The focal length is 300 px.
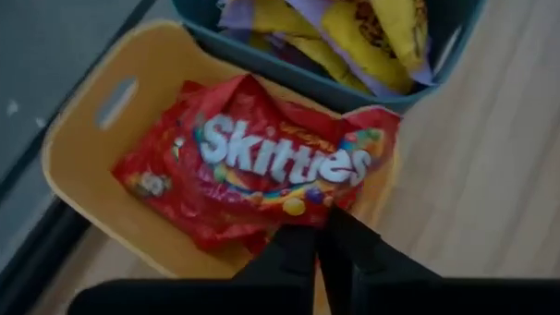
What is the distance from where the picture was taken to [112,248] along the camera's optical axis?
187 mm

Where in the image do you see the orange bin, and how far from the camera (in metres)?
(79, 169), 0.159 metres

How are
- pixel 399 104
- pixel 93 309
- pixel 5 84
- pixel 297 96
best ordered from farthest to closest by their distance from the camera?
pixel 5 84 → pixel 297 96 → pixel 399 104 → pixel 93 309

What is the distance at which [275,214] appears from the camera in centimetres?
9.2

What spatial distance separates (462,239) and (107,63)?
21.4 cm

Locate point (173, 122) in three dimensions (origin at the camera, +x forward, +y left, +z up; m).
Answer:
(0.175, 0.062, 0.020)

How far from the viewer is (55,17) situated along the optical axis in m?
1.43

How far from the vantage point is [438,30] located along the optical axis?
160 millimetres

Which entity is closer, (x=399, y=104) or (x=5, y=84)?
(x=399, y=104)

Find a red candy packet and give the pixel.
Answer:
(262, 174)

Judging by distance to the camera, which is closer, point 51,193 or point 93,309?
point 93,309

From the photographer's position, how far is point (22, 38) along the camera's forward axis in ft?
4.64

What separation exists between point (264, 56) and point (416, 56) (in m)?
0.07

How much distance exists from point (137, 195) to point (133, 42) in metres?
0.09

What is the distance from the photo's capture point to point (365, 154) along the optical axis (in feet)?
0.30

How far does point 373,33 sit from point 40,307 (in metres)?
0.25

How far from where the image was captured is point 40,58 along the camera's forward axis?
1.36 meters

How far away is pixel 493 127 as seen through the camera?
17.9 cm

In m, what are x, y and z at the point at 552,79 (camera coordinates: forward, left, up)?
(0.183, -0.169, 0.048)
